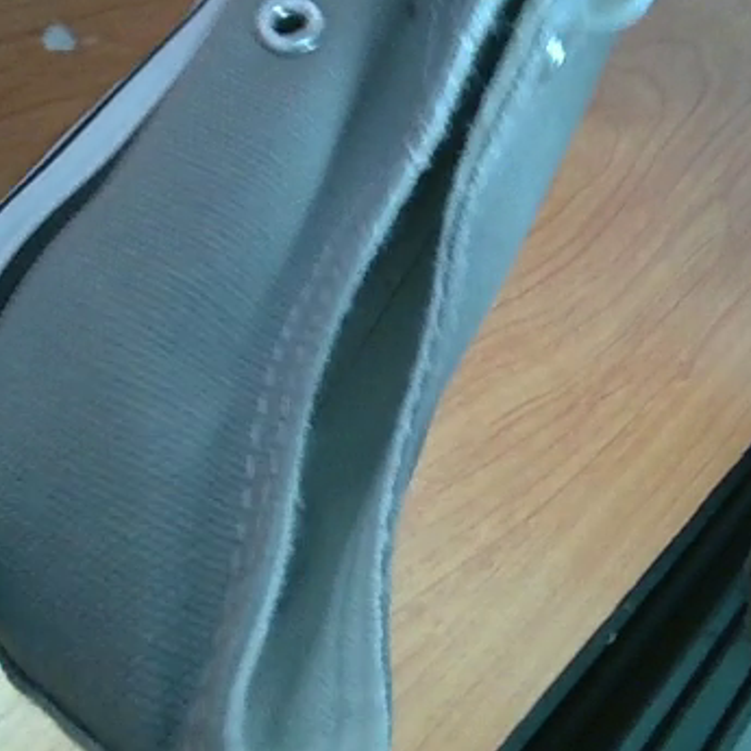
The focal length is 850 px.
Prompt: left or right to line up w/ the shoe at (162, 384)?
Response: left

